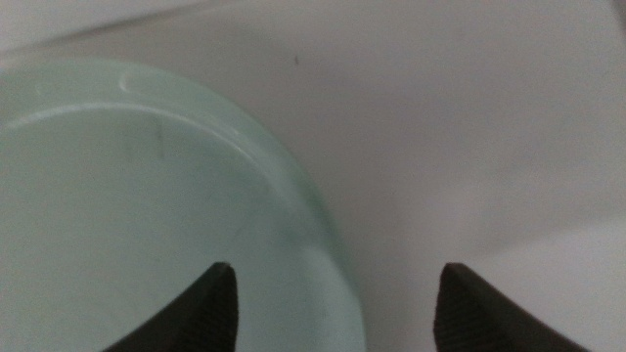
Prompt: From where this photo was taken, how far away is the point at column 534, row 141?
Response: The camera is 163mm from the point at column 534, row 141.

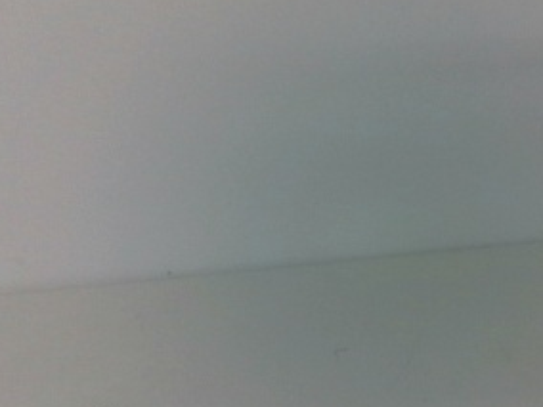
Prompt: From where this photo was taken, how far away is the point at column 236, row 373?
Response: The camera is 587mm from the point at column 236, row 373.

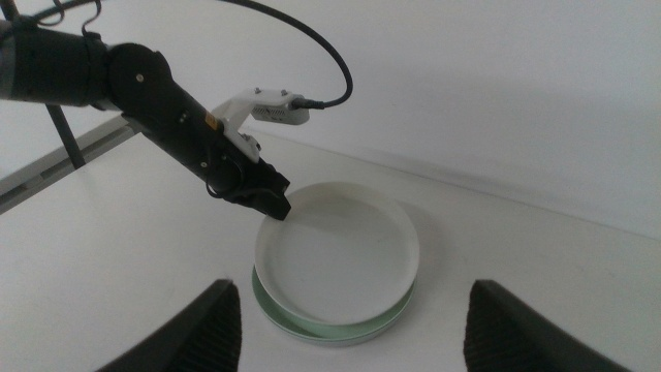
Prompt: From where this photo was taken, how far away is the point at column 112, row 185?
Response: The camera is 698mm from the point at column 112, row 185.

